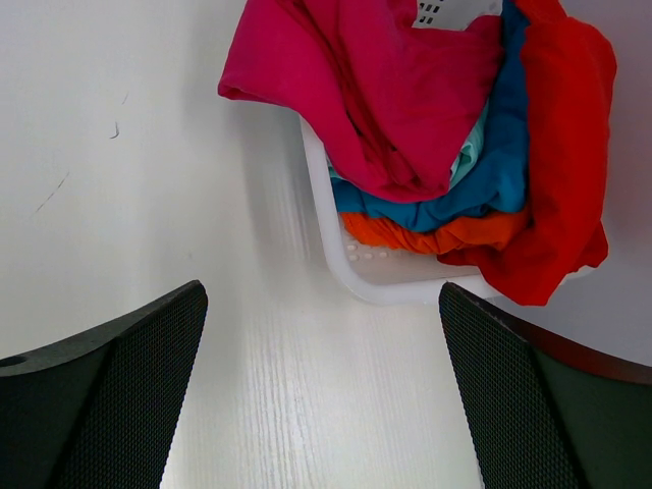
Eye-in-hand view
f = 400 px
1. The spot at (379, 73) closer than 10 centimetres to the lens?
no
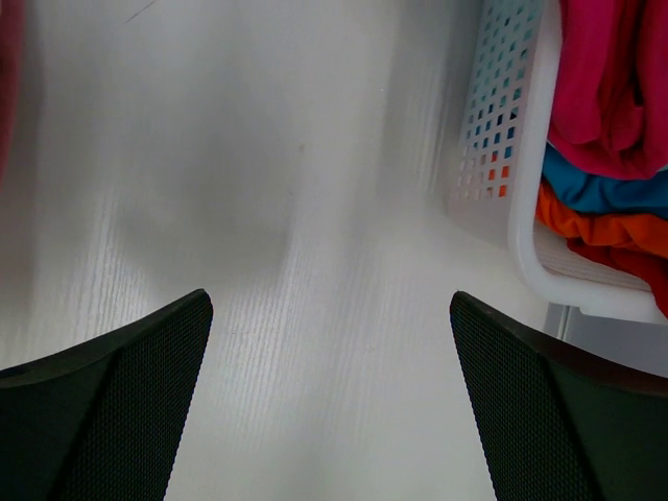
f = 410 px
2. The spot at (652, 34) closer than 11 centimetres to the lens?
no
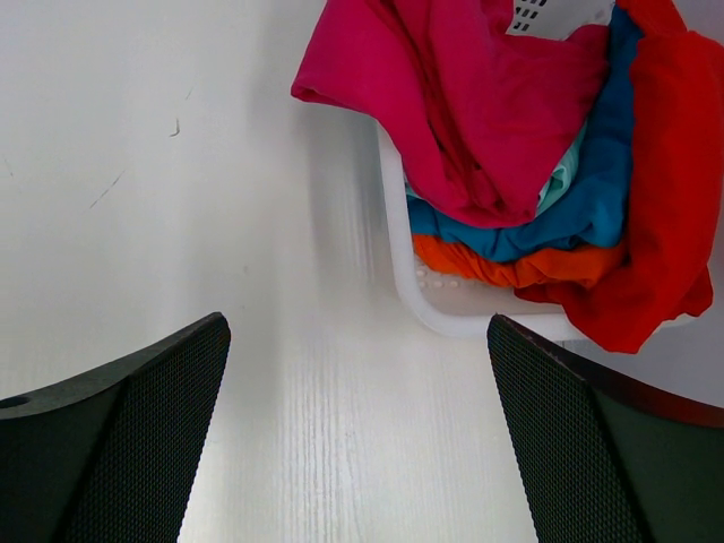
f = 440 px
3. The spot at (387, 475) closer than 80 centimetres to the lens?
yes
